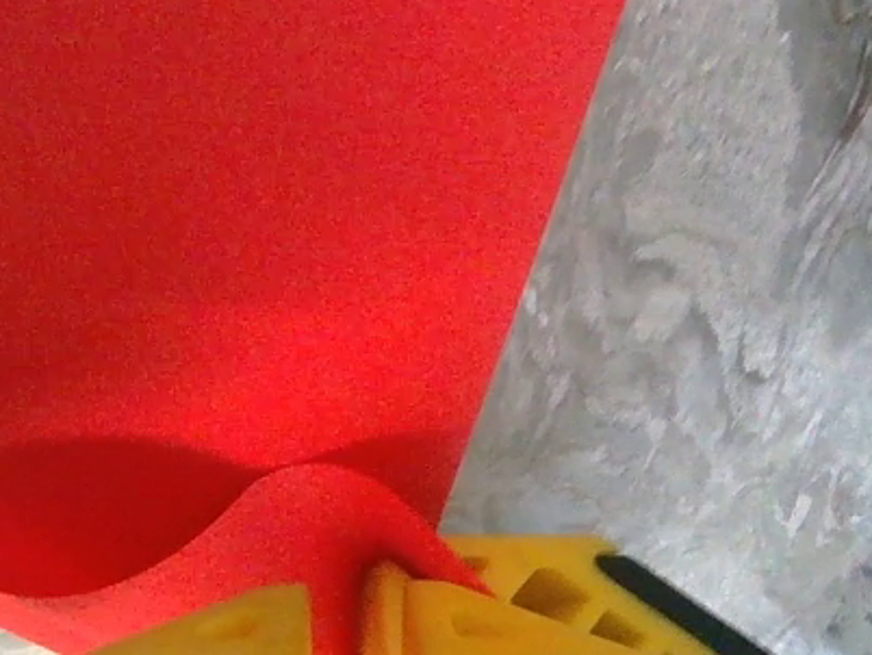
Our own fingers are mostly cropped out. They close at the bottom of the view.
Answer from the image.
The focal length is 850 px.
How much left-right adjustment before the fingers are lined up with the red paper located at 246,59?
left: 12 mm
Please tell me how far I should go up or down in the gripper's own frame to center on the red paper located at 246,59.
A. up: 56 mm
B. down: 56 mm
A
